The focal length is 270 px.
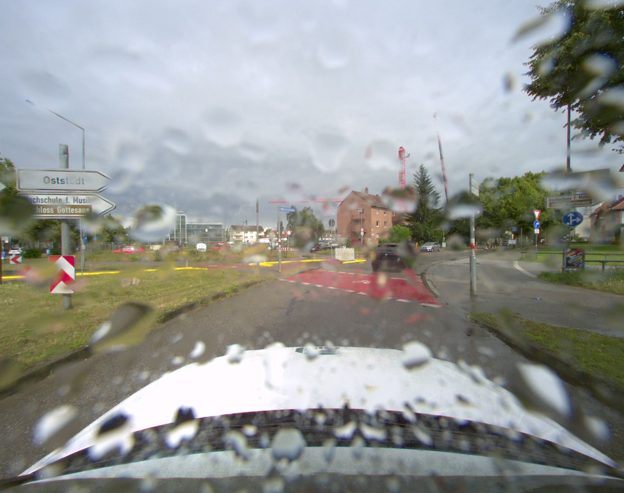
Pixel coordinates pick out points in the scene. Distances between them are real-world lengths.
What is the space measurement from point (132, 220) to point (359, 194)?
57520 millimetres

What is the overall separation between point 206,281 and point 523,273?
44.6 ft

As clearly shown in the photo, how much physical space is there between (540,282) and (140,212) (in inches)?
486

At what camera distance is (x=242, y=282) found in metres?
9.61

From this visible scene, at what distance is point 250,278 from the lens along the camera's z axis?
1066 cm

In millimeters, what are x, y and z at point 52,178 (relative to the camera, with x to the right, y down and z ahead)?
(-5236, -1352, 5476)

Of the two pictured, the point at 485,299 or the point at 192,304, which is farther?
the point at 485,299

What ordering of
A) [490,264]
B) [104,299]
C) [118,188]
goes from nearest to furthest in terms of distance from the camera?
[118,188]
[104,299]
[490,264]

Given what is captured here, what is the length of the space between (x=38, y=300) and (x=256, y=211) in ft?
35.1

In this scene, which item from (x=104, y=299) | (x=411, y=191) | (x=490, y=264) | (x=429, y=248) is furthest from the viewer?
(x=411, y=191)

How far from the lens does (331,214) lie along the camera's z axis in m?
20.6

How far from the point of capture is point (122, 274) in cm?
1230

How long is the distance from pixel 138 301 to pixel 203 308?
146cm

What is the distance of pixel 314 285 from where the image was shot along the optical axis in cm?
989

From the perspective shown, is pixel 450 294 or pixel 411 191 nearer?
pixel 450 294

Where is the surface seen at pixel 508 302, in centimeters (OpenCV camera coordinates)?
(490, 138, 673)

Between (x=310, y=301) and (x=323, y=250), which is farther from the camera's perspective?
(x=323, y=250)

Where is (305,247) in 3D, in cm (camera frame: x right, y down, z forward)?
(-156, 31, 6721)

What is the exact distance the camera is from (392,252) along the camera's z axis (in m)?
13.8

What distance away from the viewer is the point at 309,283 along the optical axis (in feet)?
34.1

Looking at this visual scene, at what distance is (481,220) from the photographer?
199ft

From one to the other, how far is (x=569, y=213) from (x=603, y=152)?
10.1 meters

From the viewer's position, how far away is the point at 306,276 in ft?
41.0
